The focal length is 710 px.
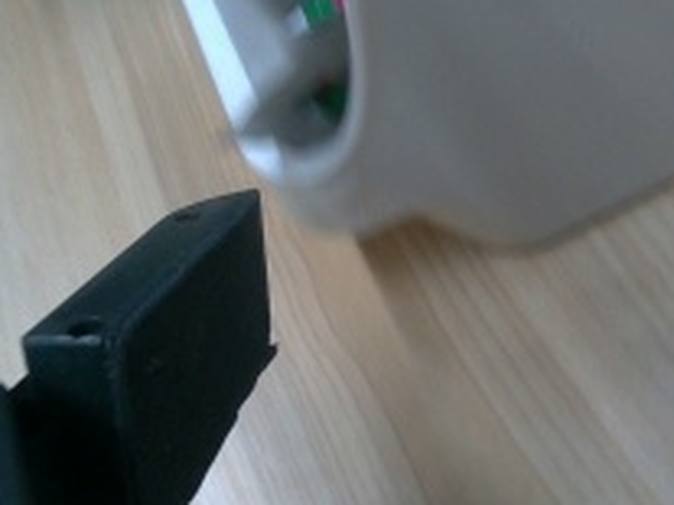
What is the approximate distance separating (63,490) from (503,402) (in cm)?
9.6

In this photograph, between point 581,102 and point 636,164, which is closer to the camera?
point 581,102

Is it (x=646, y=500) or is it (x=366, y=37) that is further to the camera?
(x=646, y=500)

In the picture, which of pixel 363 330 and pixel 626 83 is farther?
pixel 363 330

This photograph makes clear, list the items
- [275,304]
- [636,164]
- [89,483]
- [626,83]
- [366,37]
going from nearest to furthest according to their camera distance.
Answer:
[89,483]
[366,37]
[626,83]
[636,164]
[275,304]

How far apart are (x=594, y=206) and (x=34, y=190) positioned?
0.490ft

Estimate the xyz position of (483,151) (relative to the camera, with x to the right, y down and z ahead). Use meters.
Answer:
(0.027, -0.019, 0.128)

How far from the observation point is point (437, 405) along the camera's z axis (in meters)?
0.151

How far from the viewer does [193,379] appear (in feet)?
0.262

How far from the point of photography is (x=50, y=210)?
0.669 feet

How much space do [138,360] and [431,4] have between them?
6.1 centimetres

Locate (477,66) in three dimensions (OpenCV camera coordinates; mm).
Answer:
(23, -30, 111)

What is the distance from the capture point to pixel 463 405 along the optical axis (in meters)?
0.149

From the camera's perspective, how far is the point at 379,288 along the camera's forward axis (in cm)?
16.9

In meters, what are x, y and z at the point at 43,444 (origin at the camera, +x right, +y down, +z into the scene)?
(-0.026, 0.017, 0.071)

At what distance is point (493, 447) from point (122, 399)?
9.4 centimetres

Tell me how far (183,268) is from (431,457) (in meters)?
0.086

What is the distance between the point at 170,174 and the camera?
0.202 metres

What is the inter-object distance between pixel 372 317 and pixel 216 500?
0.049 m

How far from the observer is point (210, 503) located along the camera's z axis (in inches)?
5.95

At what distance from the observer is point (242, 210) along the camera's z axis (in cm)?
9.0

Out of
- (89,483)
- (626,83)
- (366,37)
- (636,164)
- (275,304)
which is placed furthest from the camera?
(275,304)

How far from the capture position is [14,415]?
0.068 metres
